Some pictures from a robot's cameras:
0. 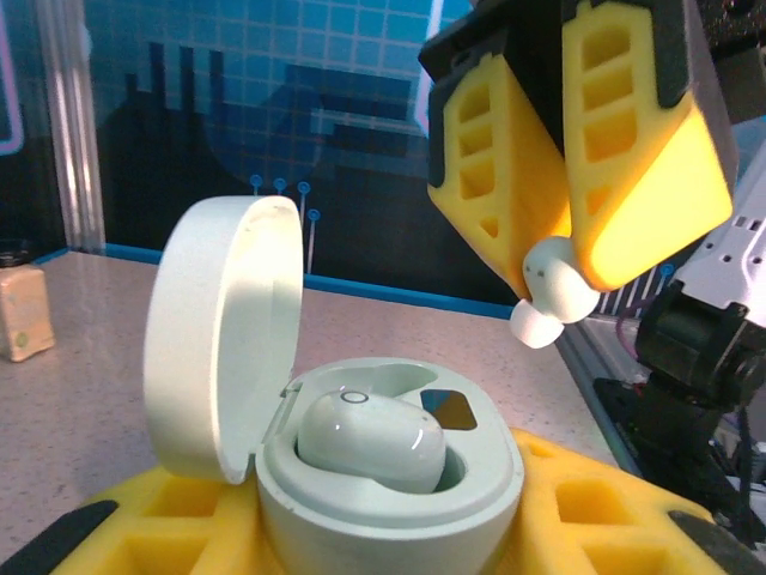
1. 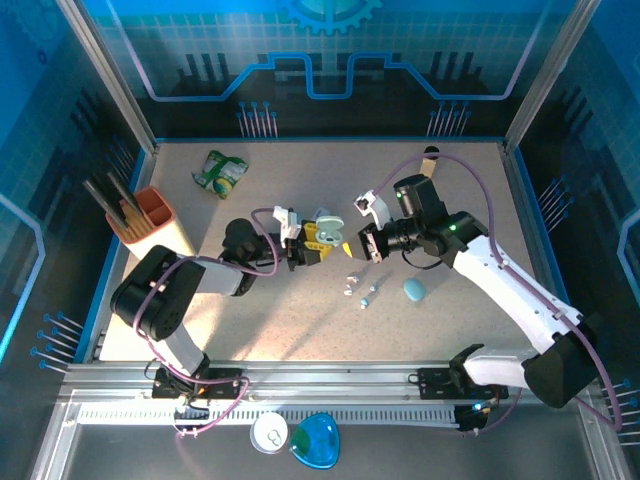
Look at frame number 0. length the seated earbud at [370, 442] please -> 0.8in.
